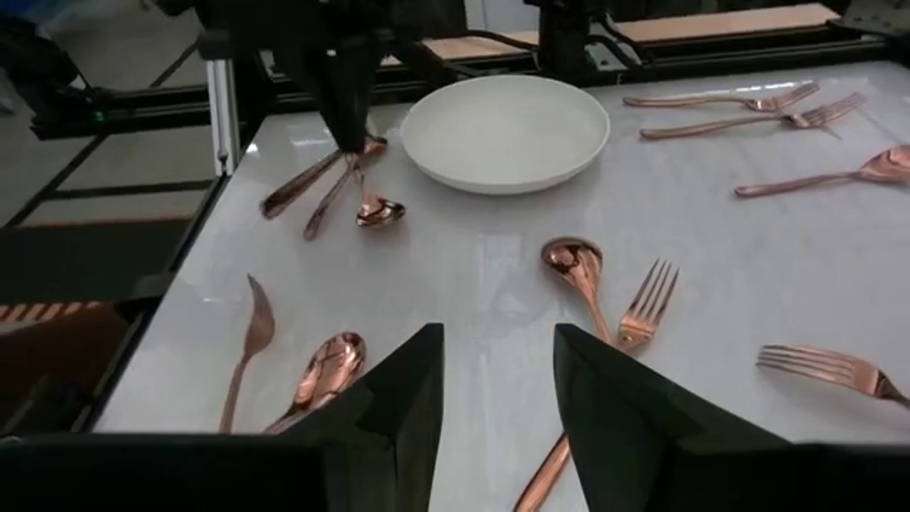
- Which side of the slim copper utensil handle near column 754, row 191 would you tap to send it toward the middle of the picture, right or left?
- Right
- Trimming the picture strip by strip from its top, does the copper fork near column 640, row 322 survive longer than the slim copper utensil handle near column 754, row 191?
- Yes
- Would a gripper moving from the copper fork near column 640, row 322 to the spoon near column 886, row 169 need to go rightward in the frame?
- Yes
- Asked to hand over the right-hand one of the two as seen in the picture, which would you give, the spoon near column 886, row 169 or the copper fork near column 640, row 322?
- The spoon
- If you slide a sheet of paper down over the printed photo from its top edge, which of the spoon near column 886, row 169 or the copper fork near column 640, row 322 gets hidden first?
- The spoon
